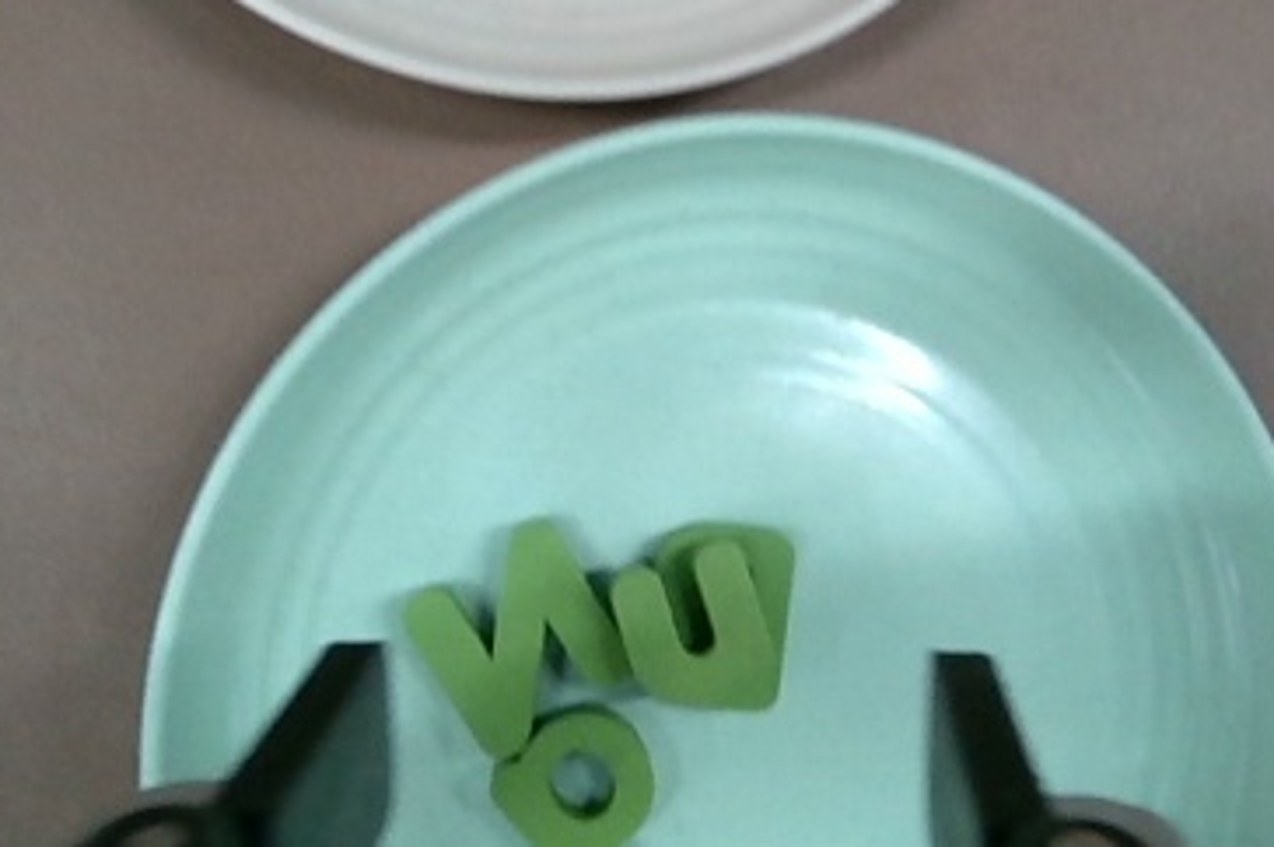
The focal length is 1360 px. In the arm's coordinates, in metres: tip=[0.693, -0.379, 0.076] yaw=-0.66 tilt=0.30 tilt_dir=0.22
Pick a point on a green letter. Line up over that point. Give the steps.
Green letter: pixel (547, 596)
Where the gripper would land: (607, 659)
Gap right in the image: about -0.011 m
Gap up in the image: about 0.011 m
Image right, in the arm's axes = (cos(yaw), sin(yaw)) = (cos(-0.66), sin(-0.66)) = (0.790, -0.613)
Image up, in the arm's axes = (-sin(yaw), cos(yaw)) = (0.613, 0.790)
Move = gap right * image right + gap up * image up = -0.011 * (0.790, -0.613) + 0.011 * (0.613, 0.790) = (-0.002, 0.015) m
New position = tip + move = (0.693, -0.379) + (-0.002, 0.015) = (0.691, -0.364) m
Distance to move = sqrt((-0.002)^2 + 0.015^2) = 0.015 m
Lined up before moving (within 0.02 m)? 0.015 < 0.02, so yes
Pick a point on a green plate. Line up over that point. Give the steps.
Green plate: pixel (838, 334)
Where the gripper would land: (607, 659)
Gap right in the image: about 0.042 m
Gap up in the image: about 0.055 m
Image right, in the arm's axes = (cos(yaw), sin(yaw)) = (cos(-0.66), sin(-0.66)) = (0.790, -0.613)
Image up, in the arm's axes = (-sin(yaw), cos(yaw)) = (0.613, 0.790)
Move = gap right * image right + gap up * image up = 0.042 * (0.790, -0.613) + 0.055 * (0.613, 0.790) = (0.067, 0.018) m
New position = tip + move = (0.693, -0.379) + (0.067, 0.018) = (0.760, -0.361) m
Distance to move = sqrt(0.067^2 + 0.018^2) = 0.069 m
Lined up before moving (within 0.02 m)? 0.069 >= 0.02, so no
